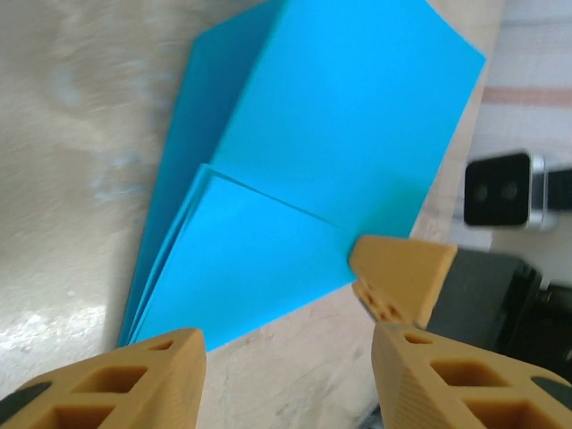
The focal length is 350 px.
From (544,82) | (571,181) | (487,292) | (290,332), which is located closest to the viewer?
(487,292)

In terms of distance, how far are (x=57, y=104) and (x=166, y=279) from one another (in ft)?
0.207

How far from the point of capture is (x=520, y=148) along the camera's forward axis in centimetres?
57.5

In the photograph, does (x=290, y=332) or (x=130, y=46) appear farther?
(x=290, y=332)

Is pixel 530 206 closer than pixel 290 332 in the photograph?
Yes

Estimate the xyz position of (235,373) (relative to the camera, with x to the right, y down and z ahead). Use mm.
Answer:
(-28, 95, 204)

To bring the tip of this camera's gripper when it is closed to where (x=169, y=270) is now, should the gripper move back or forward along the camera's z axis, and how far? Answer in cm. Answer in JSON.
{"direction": "forward", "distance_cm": 2.4}

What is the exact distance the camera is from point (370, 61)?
0.125 m

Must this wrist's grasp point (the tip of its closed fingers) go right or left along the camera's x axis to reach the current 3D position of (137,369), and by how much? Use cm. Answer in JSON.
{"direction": "left", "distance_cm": 3.1}

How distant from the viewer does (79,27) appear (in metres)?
0.101

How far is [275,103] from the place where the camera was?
112mm

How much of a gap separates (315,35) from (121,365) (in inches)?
4.19

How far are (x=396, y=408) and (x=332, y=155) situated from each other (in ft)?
0.277

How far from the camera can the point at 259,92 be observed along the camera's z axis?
0.109 m

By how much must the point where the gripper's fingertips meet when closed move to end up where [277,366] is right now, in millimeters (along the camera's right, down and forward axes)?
(-4, 74, 149)

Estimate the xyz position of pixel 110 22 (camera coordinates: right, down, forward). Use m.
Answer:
(-0.054, -0.059, 0.107)

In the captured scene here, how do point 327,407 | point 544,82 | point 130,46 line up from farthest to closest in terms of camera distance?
point 544,82
point 327,407
point 130,46

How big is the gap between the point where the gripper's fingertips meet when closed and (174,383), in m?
0.032

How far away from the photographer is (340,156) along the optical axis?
0.435ft

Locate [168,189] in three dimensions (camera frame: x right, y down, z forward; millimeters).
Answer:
(-41, -8, 124)

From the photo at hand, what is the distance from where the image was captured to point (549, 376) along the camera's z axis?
0.062 meters

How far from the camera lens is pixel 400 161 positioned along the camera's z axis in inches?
5.89

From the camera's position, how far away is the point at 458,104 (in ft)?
0.512

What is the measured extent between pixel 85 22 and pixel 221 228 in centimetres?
7.4

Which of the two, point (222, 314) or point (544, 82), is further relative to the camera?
point (544, 82)

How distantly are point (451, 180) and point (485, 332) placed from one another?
1.458 feet

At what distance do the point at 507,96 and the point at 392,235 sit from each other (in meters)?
0.570
